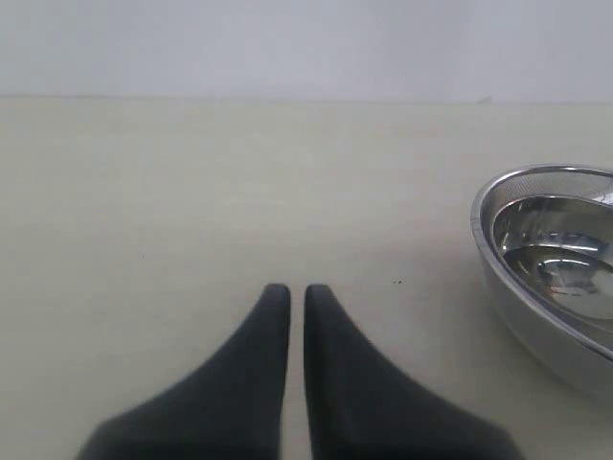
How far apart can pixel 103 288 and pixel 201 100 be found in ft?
1.26

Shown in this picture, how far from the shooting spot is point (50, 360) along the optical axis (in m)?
0.31

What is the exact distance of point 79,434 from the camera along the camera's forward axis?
0.27 meters

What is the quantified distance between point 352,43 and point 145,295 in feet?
1.47

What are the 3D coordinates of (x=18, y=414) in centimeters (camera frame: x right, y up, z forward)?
(-16.7, -12.0, 27.8)

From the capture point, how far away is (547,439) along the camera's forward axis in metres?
0.28

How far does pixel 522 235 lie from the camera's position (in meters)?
0.36

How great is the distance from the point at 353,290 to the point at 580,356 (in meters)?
0.17

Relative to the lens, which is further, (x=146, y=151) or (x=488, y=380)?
(x=146, y=151)

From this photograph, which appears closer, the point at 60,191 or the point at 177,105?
the point at 60,191

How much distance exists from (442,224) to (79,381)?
32.3cm

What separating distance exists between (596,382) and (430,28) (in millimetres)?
512

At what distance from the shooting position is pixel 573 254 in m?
0.36

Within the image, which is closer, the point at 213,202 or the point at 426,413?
the point at 426,413

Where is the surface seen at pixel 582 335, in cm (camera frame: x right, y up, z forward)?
(13.5, -6.1, 23.1)

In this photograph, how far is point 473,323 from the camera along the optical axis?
34.7 centimetres

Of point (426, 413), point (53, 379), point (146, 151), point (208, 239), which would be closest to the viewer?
point (426, 413)

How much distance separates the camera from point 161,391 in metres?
0.29

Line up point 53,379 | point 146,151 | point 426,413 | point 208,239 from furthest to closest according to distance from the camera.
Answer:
point 146,151 > point 208,239 > point 53,379 > point 426,413

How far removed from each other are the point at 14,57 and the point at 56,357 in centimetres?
49.8

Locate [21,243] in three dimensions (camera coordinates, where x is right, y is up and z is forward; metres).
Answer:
(-0.240, -0.030, 0.404)

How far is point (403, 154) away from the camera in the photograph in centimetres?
56.3

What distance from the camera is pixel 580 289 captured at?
0.35 m
